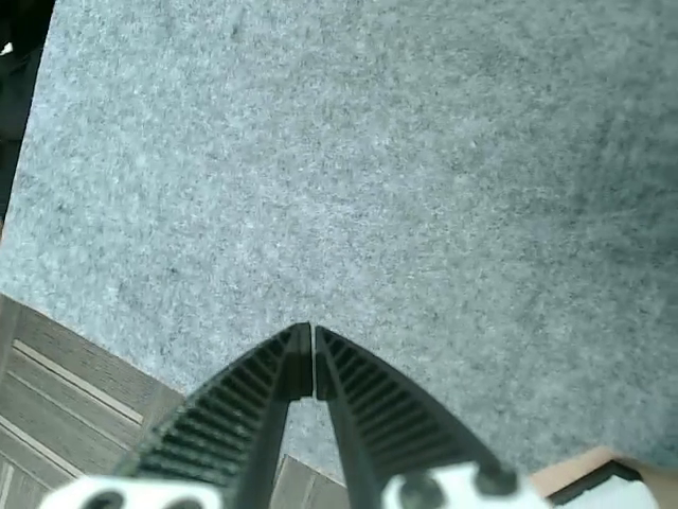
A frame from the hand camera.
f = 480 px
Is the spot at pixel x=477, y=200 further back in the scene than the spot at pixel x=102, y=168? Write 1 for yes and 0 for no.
0
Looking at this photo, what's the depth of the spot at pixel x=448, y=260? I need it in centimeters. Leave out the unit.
26.5
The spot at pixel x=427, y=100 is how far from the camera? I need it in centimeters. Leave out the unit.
26.6
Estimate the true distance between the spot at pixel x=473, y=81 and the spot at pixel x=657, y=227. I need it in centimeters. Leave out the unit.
11.7
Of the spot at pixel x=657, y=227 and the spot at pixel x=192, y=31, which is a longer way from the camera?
spot at pixel x=192, y=31
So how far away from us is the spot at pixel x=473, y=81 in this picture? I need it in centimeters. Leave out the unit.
25.8
